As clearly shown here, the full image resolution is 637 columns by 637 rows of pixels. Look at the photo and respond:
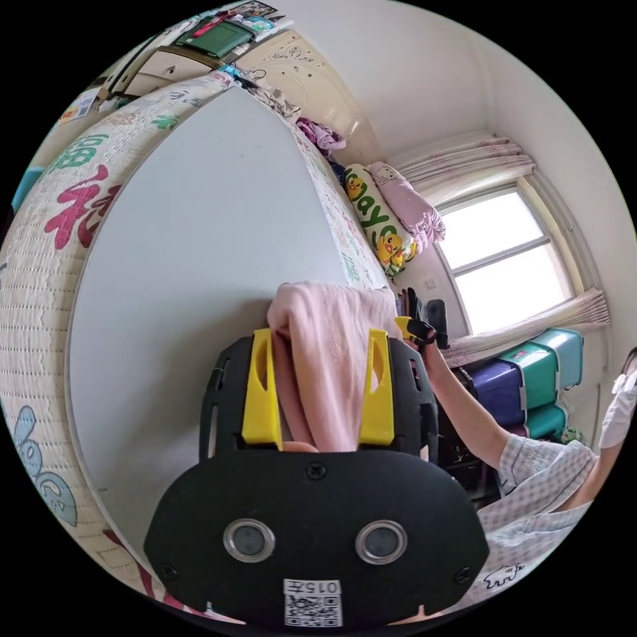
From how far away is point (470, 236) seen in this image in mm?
1490

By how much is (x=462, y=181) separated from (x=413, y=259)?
109.6cm

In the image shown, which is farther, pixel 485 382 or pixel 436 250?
pixel 436 250

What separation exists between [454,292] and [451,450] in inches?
52.11

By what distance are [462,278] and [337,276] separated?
1.86m

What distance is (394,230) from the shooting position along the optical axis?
45.01 inches

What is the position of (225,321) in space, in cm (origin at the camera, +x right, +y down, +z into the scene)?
(-8.0, -0.2, 14.5)

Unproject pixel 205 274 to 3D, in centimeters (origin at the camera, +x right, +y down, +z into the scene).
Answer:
(-10.1, -4.3, 14.0)

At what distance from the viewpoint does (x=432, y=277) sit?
5.105 feet

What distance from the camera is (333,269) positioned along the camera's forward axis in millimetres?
405

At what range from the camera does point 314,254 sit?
34.9 centimetres

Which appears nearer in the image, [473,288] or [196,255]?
[196,255]

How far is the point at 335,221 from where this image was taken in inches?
25.15

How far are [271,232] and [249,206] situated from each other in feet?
0.16

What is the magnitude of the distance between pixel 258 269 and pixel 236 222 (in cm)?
6.6

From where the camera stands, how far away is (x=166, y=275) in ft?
0.36

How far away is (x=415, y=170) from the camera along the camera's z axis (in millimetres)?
1470

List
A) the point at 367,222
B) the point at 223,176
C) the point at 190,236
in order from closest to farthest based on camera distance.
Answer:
the point at 190,236
the point at 223,176
the point at 367,222

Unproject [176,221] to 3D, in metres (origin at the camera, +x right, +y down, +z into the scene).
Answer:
(-0.131, -0.092, 0.122)

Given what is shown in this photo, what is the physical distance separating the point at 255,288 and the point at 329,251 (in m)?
0.29

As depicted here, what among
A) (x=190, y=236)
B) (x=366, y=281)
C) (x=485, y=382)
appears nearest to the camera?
(x=190, y=236)

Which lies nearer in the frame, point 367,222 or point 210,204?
point 210,204

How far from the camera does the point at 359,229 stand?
3.592ft
